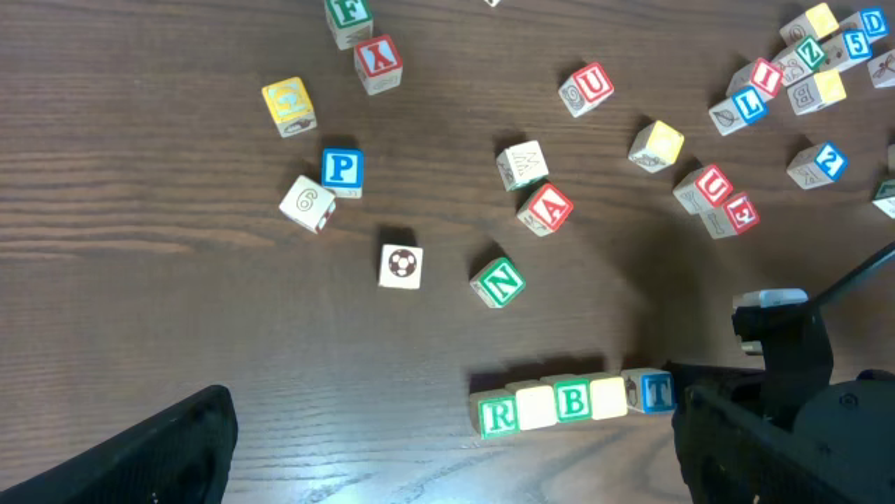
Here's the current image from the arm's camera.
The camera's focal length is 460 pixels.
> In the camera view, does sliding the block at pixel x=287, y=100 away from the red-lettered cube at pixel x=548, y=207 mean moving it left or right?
left
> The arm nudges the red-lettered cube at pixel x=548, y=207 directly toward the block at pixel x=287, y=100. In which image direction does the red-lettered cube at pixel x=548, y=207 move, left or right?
left
